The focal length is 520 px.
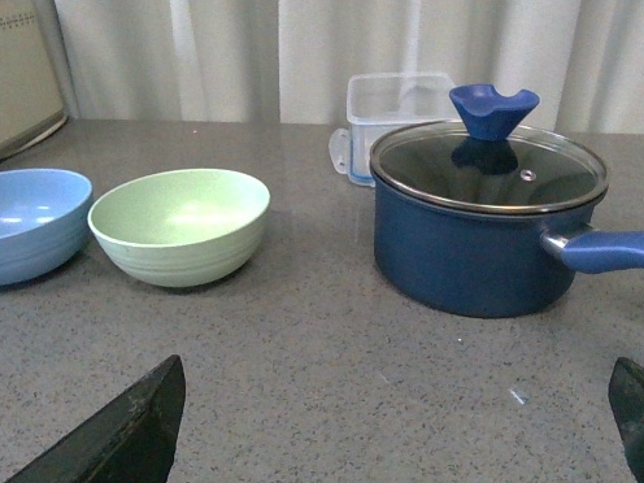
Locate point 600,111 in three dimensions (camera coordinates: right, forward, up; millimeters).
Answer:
(391, 708, 183)

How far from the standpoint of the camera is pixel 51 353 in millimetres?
332

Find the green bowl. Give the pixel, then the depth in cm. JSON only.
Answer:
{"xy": [182, 226], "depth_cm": 44.6}

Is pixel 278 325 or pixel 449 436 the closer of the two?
pixel 449 436

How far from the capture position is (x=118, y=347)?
0.334m

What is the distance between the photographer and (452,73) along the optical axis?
0.692 metres

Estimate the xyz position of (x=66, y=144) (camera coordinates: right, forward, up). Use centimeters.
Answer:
(-33.4, 69.4, 12.7)

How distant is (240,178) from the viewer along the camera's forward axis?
0.438 metres

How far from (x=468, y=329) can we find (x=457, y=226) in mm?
74

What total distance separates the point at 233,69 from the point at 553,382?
0.592 metres

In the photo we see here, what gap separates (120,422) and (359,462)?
197 millimetres

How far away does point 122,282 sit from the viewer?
0.399 meters

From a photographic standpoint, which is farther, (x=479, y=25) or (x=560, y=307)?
(x=479, y=25)

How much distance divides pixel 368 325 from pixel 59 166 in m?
0.462

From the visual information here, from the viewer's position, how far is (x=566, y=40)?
2.150 feet

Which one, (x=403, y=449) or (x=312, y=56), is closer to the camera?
(x=403, y=449)

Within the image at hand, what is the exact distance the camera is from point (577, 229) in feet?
1.021

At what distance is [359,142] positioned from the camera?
0.530 meters
